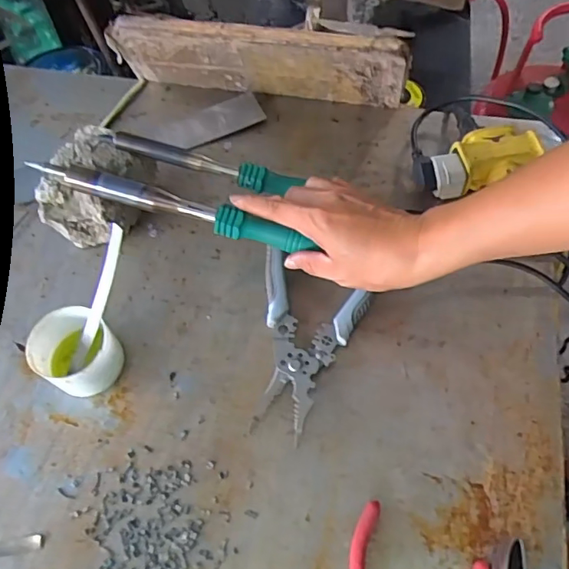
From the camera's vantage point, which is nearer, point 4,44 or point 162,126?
point 162,126

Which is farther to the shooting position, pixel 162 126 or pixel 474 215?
pixel 162 126

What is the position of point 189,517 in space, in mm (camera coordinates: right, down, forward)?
(-75, 183, 409)

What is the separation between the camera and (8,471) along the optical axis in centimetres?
43.4

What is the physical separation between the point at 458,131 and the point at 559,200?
246 mm

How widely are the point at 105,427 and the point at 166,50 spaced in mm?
408

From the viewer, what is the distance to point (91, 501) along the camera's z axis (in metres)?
0.42

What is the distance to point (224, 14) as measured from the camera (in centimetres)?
177.8

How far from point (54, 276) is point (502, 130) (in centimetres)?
47.9

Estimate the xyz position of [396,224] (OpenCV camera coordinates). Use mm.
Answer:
(88, -47, 408)

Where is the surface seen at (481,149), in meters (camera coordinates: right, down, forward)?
(0.199, -0.136, 0.524)

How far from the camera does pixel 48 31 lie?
1341 millimetres

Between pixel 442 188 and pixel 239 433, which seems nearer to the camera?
pixel 239 433

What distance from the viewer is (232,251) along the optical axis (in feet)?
1.73

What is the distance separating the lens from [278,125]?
605mm

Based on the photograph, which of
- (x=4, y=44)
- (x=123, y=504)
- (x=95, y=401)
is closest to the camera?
(x=123, y=504)

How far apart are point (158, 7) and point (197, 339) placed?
1625 millimetres

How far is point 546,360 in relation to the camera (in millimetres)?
457

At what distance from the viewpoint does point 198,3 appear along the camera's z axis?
5.825 feet

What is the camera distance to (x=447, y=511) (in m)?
0.40

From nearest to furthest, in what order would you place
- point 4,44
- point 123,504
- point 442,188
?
point 123,504, point 442,188, point 4,44

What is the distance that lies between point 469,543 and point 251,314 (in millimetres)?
258

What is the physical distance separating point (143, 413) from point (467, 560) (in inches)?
11.11
